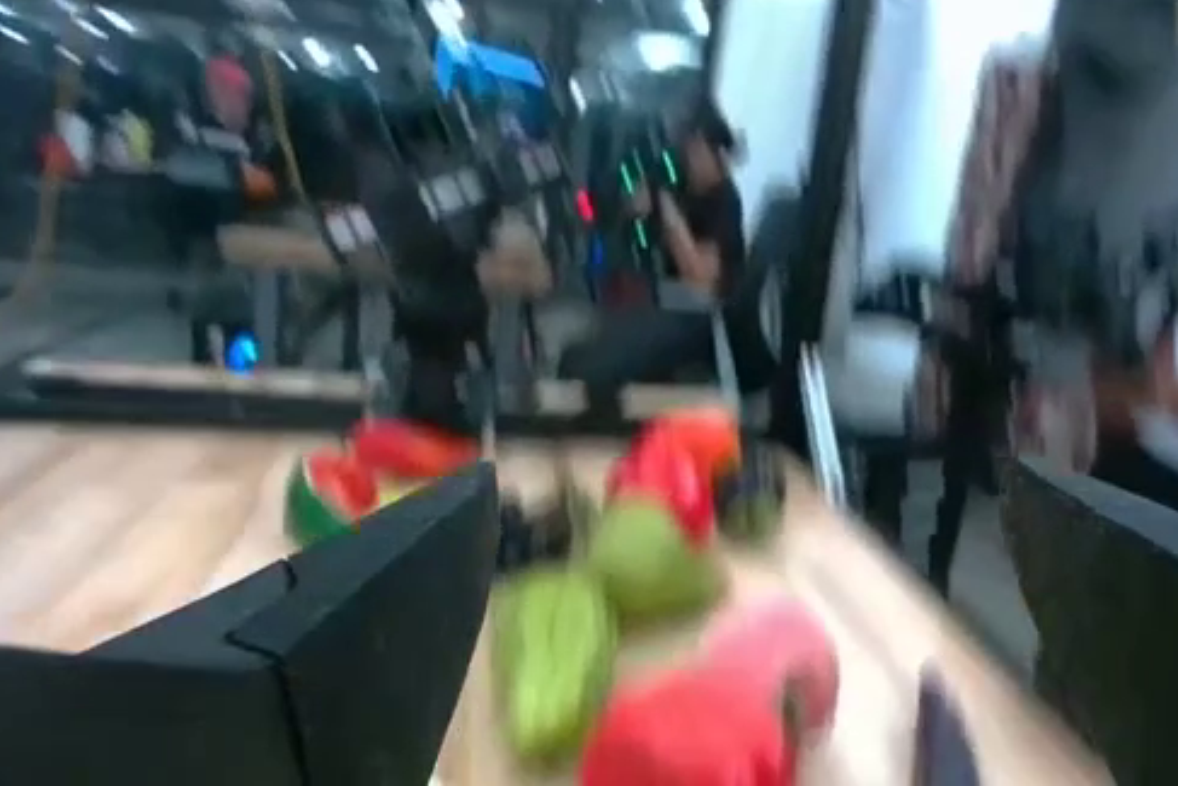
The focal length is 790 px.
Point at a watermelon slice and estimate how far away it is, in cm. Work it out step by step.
Pixel: (335, 494)
Endpoints: (285, 508), (371, 475)
Span in the image = sqrt((371 - 285)^2 + (508 - 475)^2) = 92 px
True span ≈ 6.5 cm
Depth = focal length * true span / span in the image = 790 * 6.5 / 92 = 55.8 cm
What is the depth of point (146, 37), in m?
3.979
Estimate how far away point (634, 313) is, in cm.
279.1
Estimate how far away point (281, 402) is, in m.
0.739
